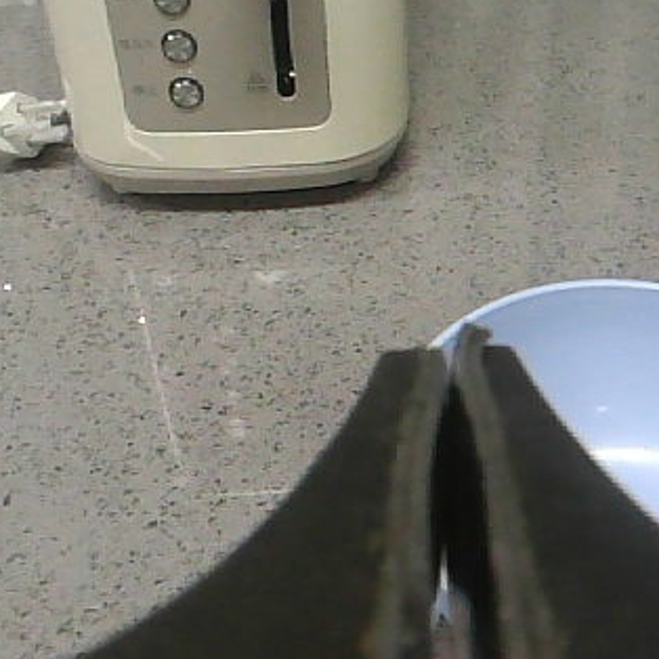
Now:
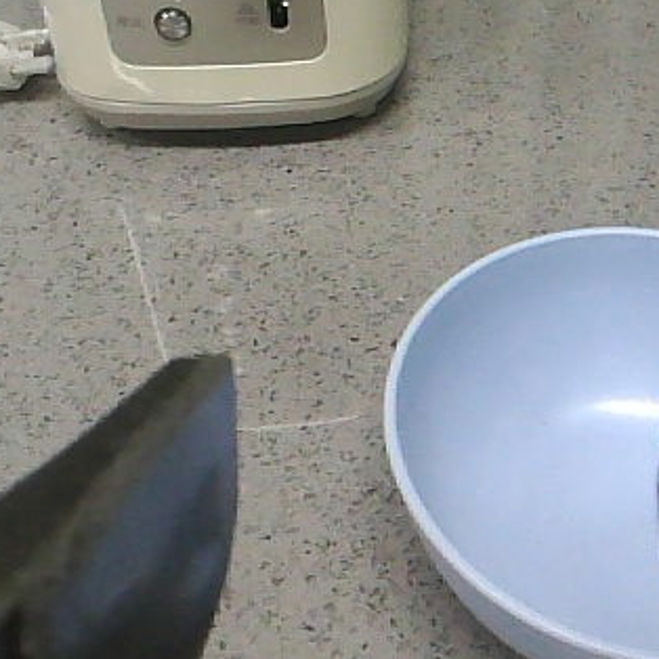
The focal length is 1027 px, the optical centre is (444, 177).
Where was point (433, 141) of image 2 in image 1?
[433, 205]
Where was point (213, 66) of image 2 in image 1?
[222, 132]
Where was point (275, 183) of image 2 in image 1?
[281, 245]
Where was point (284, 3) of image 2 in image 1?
[291, 73]
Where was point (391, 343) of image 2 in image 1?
hidden
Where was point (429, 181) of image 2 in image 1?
[429, 243]
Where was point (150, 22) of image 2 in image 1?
[164, 91]
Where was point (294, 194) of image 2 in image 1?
[299, 254]
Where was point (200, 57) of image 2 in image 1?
[210, 124]
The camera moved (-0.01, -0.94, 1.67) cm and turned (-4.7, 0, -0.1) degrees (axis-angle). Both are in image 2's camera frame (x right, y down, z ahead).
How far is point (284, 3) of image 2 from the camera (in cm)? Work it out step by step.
Match in image 1: (291, 73)
Lens distortion: small
Without the rotation = (291, 73) rotated by (4.7, 0, 0.1) degrees = (289, -13)
Shift in y = -13 - 3 = -16 px
Pixels from centre = -13 - 177 = -190 px
Depth = (focal length * move down - pixels from centre * move ahead) / shift = (1027 * (-0.94) - (-190) * 1.67) / (-16) = (-965.38 - (-317.3)) / (-16) = -648.08 / (-16) = 40.5 cm
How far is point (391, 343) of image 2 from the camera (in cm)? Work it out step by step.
Match in image 1: hidden, so can't triangulate
Depth ~ 35.2 cm
